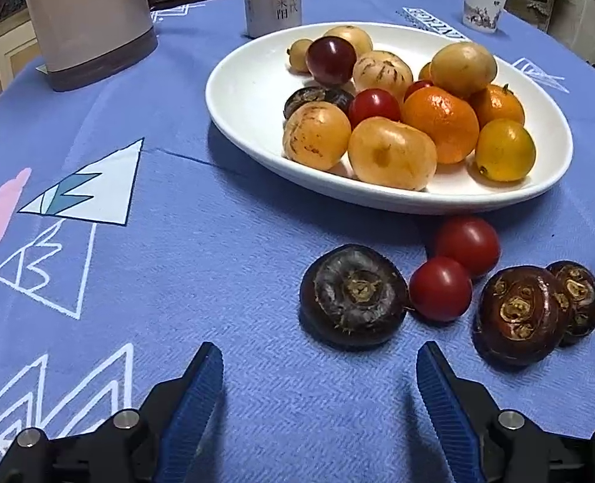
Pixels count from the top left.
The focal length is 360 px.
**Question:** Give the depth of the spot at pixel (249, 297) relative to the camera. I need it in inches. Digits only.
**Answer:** 6.4

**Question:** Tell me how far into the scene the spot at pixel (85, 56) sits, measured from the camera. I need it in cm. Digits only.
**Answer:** 33.1

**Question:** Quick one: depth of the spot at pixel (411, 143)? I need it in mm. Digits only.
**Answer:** 159

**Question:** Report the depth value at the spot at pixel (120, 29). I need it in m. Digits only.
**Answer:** 0.337

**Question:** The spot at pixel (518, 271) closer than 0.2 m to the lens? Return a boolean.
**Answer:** true

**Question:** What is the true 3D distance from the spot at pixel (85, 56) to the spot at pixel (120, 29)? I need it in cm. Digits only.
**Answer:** 5.3

